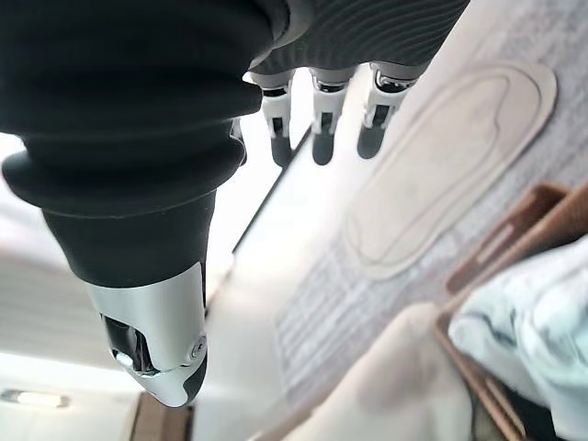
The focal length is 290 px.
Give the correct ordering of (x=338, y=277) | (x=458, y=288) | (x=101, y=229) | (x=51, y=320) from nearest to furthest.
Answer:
(x=101, y=229)
(x=458, y=288)
(x=338, y=277)
(x=51, y=320)

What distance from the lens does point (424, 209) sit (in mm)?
871

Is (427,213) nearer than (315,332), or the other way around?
(427,213)

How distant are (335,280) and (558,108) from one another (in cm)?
76.7

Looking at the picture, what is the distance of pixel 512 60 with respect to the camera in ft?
2.62

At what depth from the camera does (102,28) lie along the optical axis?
38 mm

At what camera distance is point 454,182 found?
0.82 metres

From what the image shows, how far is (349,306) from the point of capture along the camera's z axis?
99.4cm

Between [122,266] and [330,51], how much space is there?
8.2 cm

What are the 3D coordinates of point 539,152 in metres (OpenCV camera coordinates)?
(0.583, -0.185, 0.659)

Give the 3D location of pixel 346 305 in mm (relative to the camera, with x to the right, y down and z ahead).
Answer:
(224, 249, 1005)

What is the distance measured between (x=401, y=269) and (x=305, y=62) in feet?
2.82

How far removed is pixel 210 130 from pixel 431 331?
0.54m

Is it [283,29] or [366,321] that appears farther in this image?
[366,321]

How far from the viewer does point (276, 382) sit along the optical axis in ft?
3.97

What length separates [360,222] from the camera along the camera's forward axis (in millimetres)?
1097

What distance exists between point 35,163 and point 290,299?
1.33 metres

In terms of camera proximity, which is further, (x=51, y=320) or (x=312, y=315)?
(x=51, y=320)

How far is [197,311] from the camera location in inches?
2.71

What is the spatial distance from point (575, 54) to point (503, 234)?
0.50m

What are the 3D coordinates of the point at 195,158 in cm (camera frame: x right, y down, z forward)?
(-1.5, -1.3, 5.1)

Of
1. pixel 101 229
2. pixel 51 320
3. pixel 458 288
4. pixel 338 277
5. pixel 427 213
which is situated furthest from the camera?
pixel 51 320

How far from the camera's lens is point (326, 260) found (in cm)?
119.4
